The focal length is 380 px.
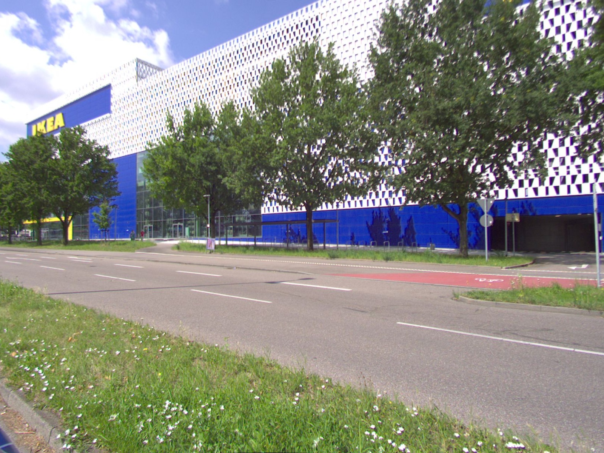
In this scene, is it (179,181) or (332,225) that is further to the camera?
(332,225)

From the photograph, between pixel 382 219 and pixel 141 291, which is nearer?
pixel 141 291

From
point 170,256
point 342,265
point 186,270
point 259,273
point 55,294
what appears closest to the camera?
point 55,294

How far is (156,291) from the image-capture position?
1015 cm

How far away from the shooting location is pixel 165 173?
103 ft

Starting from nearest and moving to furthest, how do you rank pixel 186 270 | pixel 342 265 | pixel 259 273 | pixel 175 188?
pixel 259 273, pixel 186 270, pixel 342 265, pixel 175 188

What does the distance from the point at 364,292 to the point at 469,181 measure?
1426cm

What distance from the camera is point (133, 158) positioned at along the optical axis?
65.9m

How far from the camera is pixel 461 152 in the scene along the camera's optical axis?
20.8m

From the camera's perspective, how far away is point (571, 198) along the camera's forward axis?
3203 cm

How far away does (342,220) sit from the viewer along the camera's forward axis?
43.0m

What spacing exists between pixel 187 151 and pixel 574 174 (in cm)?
3337

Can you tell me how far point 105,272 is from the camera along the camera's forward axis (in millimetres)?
15822

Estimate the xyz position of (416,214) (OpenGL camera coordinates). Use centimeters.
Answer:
(1135, 111, -3857)

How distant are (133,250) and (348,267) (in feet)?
78.5

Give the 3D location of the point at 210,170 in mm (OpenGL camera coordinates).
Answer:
(-7832, 4629, -31746)

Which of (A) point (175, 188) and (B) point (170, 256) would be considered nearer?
(B) point (170, 256)

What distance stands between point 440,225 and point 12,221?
2250 inches

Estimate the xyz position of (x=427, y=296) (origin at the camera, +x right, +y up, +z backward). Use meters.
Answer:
(3.41, -1.85, -10.57)

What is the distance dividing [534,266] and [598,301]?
39.1 ft

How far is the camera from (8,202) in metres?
46.9

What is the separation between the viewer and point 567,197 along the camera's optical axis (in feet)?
105

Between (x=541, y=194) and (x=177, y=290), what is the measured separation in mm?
32834
